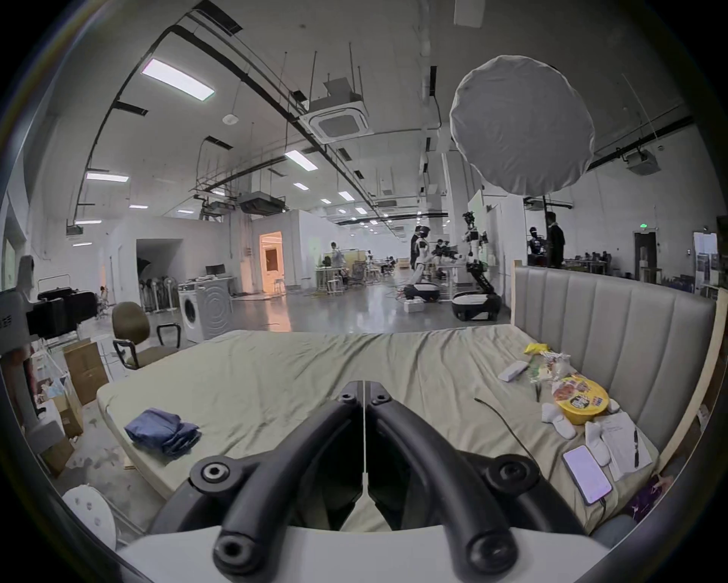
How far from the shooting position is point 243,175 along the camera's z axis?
4853 millimetres

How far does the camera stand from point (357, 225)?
729.4cm

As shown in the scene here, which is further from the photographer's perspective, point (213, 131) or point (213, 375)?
point (213, 131)

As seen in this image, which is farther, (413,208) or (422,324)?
(413,208)

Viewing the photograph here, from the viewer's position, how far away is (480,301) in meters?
2.620

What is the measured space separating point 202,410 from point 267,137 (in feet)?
23.684

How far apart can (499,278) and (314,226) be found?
6383mm

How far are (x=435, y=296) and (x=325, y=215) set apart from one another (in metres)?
5.482

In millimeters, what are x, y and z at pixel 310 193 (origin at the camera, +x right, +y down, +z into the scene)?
(-2055, -3767, 7550)

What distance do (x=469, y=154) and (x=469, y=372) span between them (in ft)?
3.822

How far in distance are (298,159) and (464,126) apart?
4.361m

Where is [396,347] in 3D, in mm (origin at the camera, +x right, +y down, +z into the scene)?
(156, 268, 1005)

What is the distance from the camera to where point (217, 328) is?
247.4cm

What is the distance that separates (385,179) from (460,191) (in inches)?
125.61

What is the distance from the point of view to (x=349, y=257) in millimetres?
6979

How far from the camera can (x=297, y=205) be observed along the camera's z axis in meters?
7.510

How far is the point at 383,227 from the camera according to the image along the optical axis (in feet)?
23.190

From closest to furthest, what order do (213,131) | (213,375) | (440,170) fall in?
(213,375), (213,131), (440,170)

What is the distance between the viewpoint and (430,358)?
0.849 metres

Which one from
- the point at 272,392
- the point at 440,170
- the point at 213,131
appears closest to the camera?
the point at 272,392

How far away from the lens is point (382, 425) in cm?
7.5

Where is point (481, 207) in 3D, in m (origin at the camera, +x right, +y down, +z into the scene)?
(2.197, -1.582, 3.445)

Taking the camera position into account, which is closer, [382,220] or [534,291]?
[534,291]
